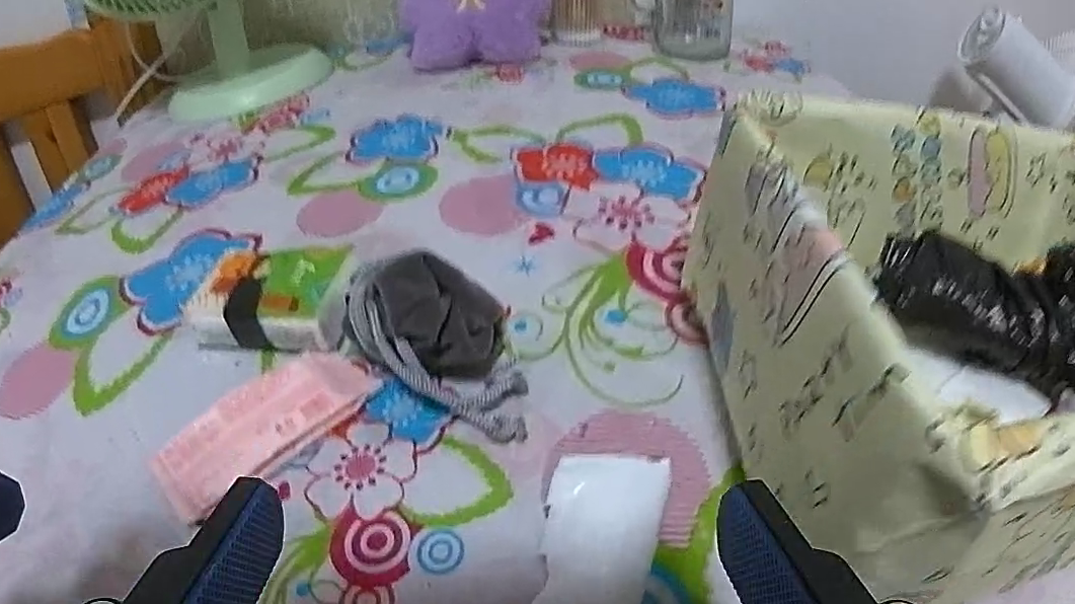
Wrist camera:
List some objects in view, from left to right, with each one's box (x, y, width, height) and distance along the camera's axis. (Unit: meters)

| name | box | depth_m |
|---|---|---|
| pink packet | [150, 353, 229, 171] | 0.217 |
| gray drawstring pouch | [345, 251, 182, 191] | 0.208 |

